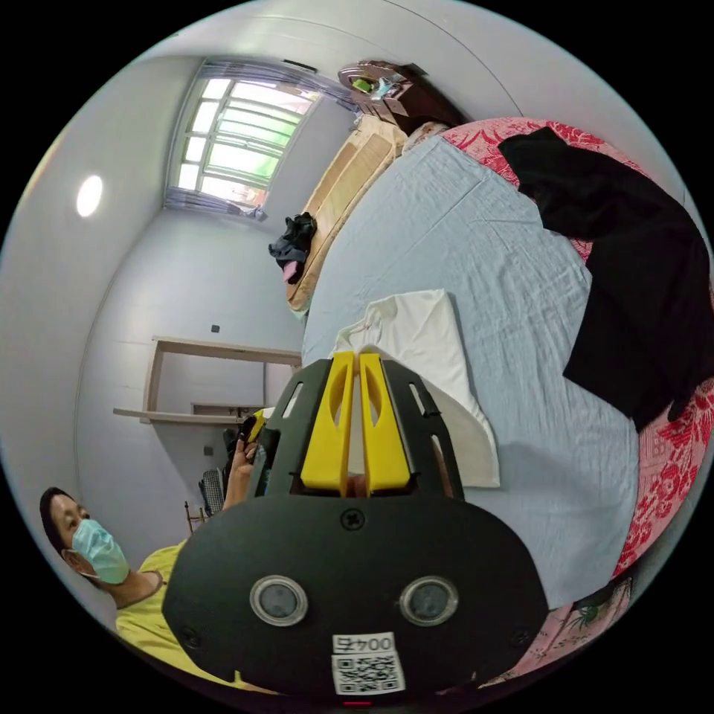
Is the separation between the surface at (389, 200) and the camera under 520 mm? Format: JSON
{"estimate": false}
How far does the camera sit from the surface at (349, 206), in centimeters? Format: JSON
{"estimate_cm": 167.9}
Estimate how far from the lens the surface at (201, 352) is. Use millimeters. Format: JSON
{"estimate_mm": 2743}
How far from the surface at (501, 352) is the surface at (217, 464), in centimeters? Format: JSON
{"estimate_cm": 322.1}
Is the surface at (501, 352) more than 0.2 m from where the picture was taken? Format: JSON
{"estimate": true}
